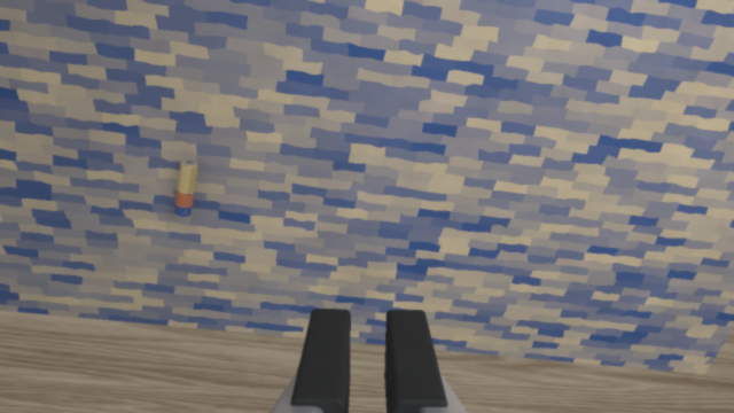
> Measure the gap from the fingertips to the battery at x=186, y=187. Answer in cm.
about 31.3 cm
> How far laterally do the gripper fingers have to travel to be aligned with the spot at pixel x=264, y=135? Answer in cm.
8.8 cm to the left
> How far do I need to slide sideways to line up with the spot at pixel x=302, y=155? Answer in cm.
5.7 cm to the left
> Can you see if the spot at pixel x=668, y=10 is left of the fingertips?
nope
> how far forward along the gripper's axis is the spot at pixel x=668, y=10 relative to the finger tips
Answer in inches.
about 10.8 in
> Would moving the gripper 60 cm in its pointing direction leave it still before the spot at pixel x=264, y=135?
nope
